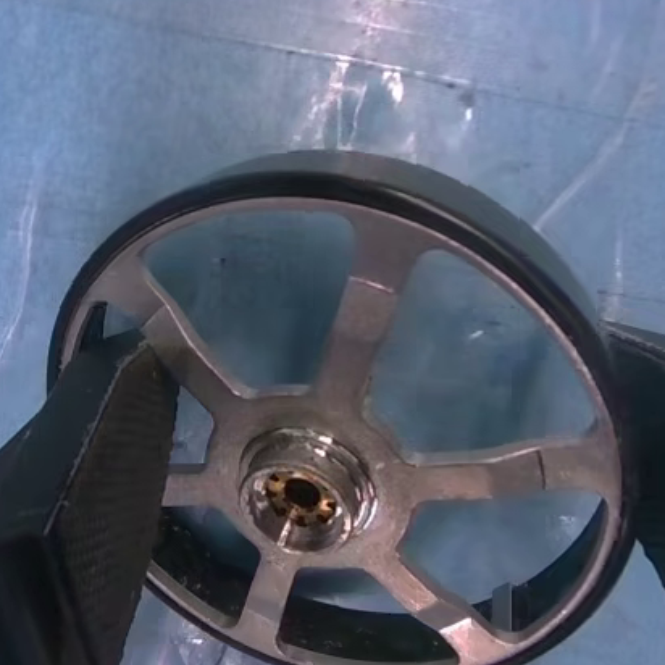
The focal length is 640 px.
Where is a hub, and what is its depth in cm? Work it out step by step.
Pixel: (307, 491)
Edges: (241, 490), (372, 490)
Size in the image = 372 - 241 = 131 px
Actual size ≈ 1.8 cm
Distance = focal length · actual size / size in the image = 640 · 1.8 / 131 = 8.8 cm
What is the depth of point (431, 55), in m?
0.105
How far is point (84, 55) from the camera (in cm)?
10.6
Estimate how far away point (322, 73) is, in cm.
10.6
